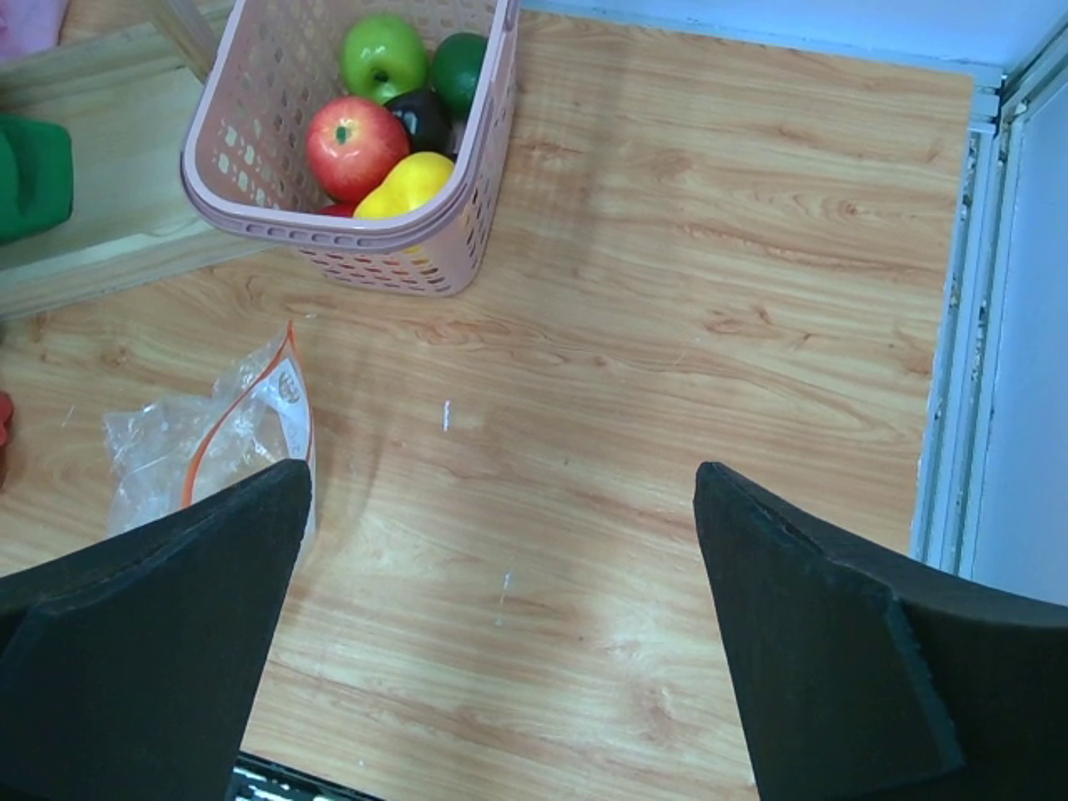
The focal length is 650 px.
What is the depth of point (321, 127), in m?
0.485
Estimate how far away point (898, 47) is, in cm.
59.0
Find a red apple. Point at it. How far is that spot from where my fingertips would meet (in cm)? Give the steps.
Where the fingertips would meet: at (501, 481), depth ≈ 14.9 cm
Red apple: at (357, 141), depth ≈ 48.4 cm
Ahead = object depth - fingertip depth = 48.4 - 14.9 = 33.5 cm
Right of the fingertips ≈ -12.2 cm
Down from the fingertips ≈ -21.1 cm
Distance = √(ahead² + right² + down²) = √(33.5² + (-12.2)² + (-21.1)²) = 41.4 cm
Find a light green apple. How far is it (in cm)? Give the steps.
Pixel: (384, 54)
Edge pixels: (342, 74), (420, 40)
Size in pixels = √((420 - 342)² + (74 - 40)²) = 85 px
True size ≈ 7.4 cm
Depth = focal length × true size / size in pixels = 650 × 7.4 / 85 = 56.6 cm
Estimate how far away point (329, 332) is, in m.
0.576
